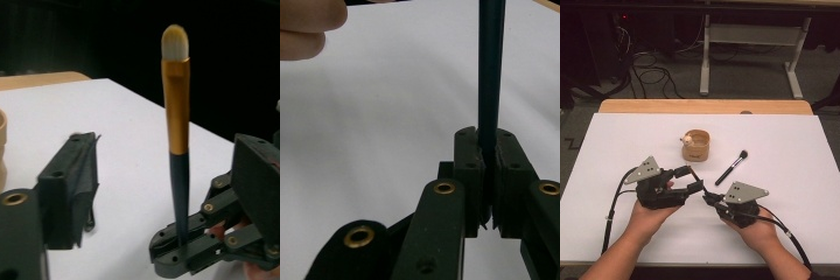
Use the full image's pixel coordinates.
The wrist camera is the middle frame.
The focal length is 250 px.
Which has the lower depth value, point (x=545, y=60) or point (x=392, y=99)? Point (x=392, y=99).
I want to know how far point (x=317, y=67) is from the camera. About 281 millimetres.
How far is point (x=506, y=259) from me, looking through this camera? About 134 millimetres.
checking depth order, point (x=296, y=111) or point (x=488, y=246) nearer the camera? Point (x=488, y=246).
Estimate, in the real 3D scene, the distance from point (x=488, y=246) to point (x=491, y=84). About 106 millimetres.
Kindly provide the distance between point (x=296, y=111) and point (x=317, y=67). About 71 millimetres.
